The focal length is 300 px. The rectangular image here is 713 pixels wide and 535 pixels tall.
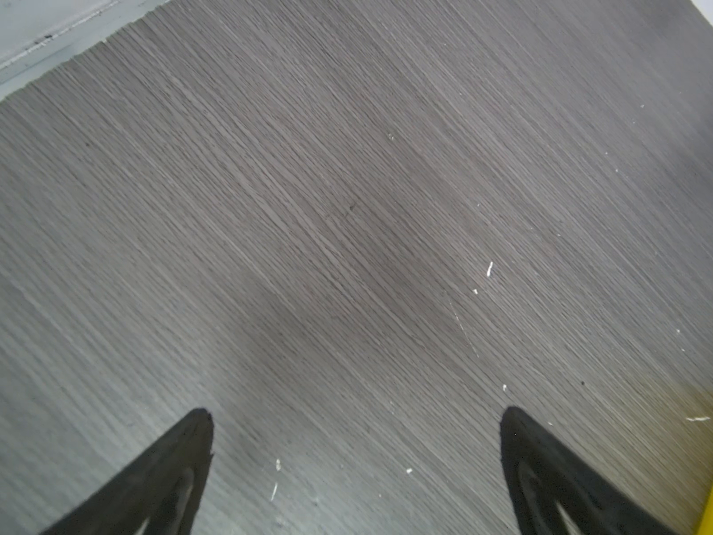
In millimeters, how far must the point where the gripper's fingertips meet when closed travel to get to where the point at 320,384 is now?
61

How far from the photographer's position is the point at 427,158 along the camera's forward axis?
19.5 cm

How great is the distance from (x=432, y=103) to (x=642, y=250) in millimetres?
191

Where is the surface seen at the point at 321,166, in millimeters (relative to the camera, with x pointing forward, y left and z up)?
(175, 21, 56)

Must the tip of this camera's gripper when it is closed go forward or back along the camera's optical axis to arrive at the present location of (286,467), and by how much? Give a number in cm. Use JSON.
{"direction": "forward", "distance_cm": 4.9}

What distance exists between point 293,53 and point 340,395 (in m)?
0.19

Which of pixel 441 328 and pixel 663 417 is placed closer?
pixel 441 328

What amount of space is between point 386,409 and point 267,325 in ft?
0.25

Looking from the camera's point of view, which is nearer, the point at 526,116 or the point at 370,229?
the point at 370,229

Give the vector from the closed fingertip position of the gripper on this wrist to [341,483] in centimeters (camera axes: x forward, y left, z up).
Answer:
(5.5, 0.3, -5.1)

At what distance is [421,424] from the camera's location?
16.6 centimetres

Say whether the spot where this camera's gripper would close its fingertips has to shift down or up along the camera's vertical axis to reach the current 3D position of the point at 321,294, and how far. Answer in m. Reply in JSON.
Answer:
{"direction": "up", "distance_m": 0.036}

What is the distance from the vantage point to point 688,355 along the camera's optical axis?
22.9 centimetres

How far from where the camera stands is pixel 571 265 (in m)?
0.21

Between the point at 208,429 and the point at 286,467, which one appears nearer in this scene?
the point at 208,429

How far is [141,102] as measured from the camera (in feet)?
0.51

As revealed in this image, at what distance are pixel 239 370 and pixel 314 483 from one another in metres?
0.06

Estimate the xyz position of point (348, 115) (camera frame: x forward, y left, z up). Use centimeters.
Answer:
(18.5, 0.5, 8.9)

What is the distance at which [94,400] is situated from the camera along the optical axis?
0.13 metres

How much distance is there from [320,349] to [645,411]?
0.23 meters

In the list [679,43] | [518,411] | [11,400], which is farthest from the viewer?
[679,43]

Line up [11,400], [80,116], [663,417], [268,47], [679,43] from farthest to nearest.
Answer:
[679,43] → [663,417] → [268,47] → [80,116] → [11,400]

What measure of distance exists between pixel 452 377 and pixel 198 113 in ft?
0.66

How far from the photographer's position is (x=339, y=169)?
0.18 m

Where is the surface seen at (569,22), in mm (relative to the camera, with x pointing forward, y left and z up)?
(258, -182, 195)

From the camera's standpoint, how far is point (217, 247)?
0.496ft

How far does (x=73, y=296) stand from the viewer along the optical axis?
0.13 m
